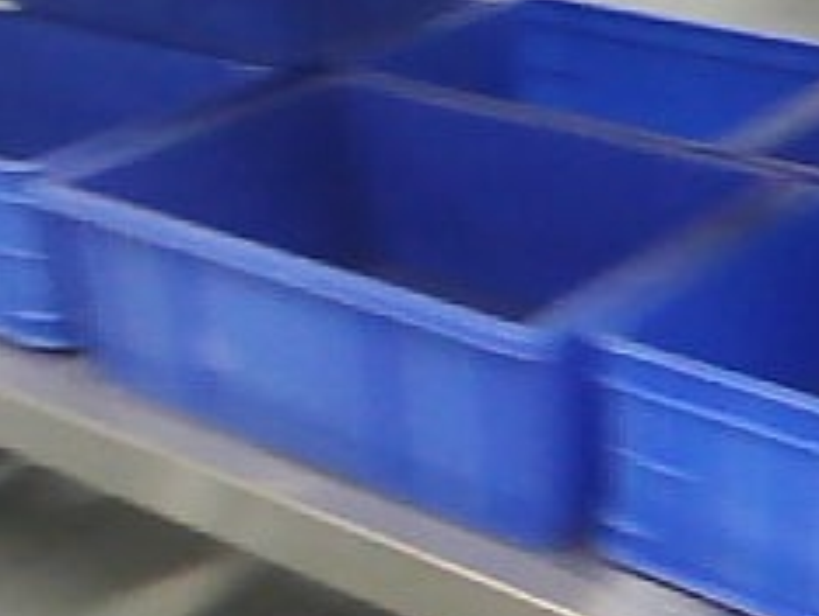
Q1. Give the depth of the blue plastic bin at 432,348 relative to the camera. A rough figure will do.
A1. 112 centimeters

